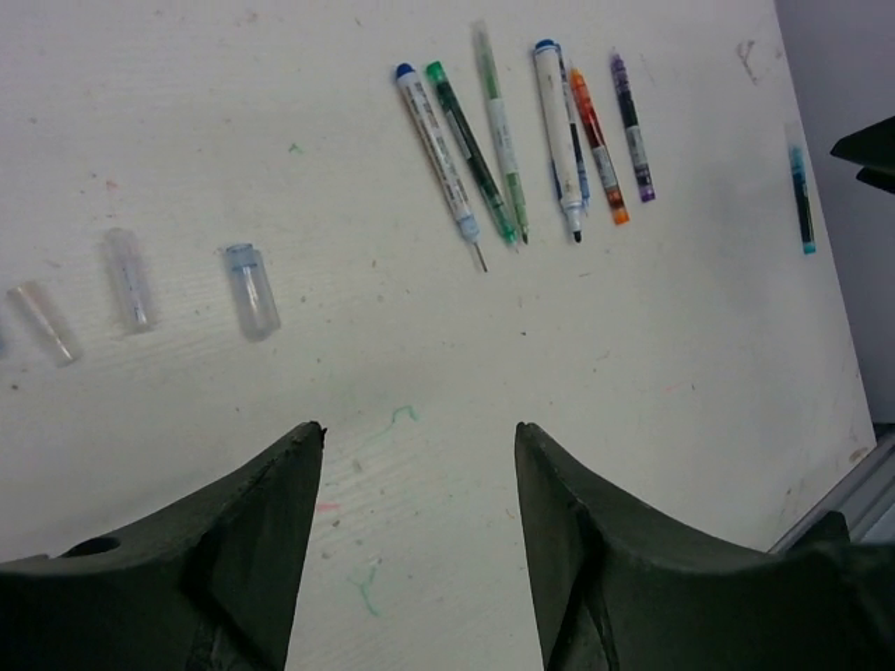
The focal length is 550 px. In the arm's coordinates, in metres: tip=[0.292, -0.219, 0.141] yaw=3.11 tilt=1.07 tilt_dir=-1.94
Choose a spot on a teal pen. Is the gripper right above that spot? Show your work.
Teal pen: at (445, 94)
Where the gripper would land: (292, 423)
Error right in the picture ≈ 0.078 m
Error up in the picture ≈ 0.191 m
Picture right, in the arm's axes = (cos(yaw), sin(yaw)) = (cos(3.11), sin(3.11)) = (-1.000, 0.032)
Picture up, in the arm's axes = (-sin(yaw), cos(yaw)) = (-0.032, -1.000)
Move = error right × picture right + error up × picture up = 0.078 × (-1.000, 0.032) + 0.191 × (-0.032, -1.000) = (-0.084, -0.189) m
Goal = tip + move = (0.292, -0.219) + (-0.084, -0.189) = (0.208, -0.408) m
Distance to move = √((-0.084)² + (-0.189)²) = 0.207 m
Lined up (within 0.02 m)? 0.207 ≥ 0.02, so no
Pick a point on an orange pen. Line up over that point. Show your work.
Orange pen: at (579, 90)
Where the gripper would land: (292, 423)
Error right in the picture ≈ 0.190 m
Error up in the picture ≈ 0.232 m
Picture right, in the arm's axes = (cos(yaw), sin(yaw)) = (cos(3.11), sin(3.11)) = (-1.000, 0.032)
Picture up, in the arm's axes = (-sin(yaw), cos(yaw)) = (-0.032, -1.000)
Move = error right × picture right + error up × picture up = 0.190 × (-1.000, 0.032) + 0.232 × (-0.032, -1.000) = (-0.197, -0.226) m
Goal = tip + move = (0.292, -0.219) + (-0.197, -0.226) = (0.095, -0.445) m
Distance to move = √((-0.197)² + (-0.226)²) = 0.300 m
Lined up to begin with (within 0.02 m)? 0.300 ≥ 0.02, so no
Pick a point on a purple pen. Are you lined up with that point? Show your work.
Purple pen: at (620, 76)
Where the gripper would land: (292, 423)
Error right in the picture ≈ 0.237 m
Error up in the picture ≈ 0.262 m
Picture right, in the arm's axes = (cos(yaw), sin(yaw)) = (cos(3.11), sin(3.11)) = (-1.000, 0.032)
Picture up, in the arm's axes = (-sin(yaw), cos(yaw)) = (-0.032, -1.000)
Move = error right × picture right + error up × picture up = 0.237 × (-1.000, 0.032) + 0.262 × (-0.032, -1.000) = (-0.245, -0.254) m
Goal = tip + move = (0.292, -0.219) + (-0.245, -0.254) = (0.047, -0.473) m
Distance to move = √((-0.245)² + (-0.254)²) = 0.353 m
Lined up (within 0.02 m)? 0.353 ≥ 0.02, so no
